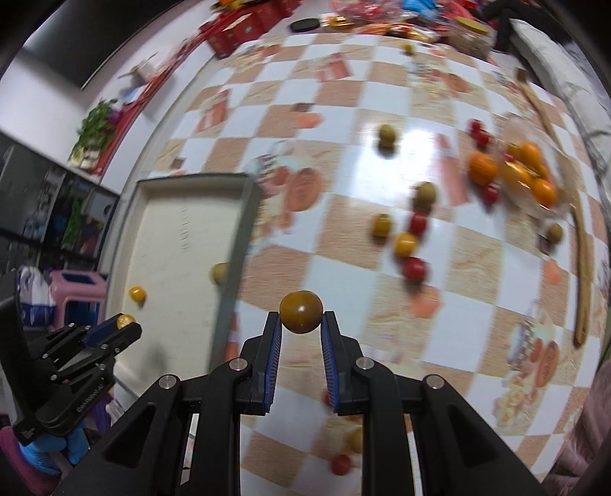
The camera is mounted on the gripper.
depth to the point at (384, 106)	23.6 cm
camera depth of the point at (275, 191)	24.9 cm
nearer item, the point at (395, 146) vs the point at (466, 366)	The point at (466, 366)
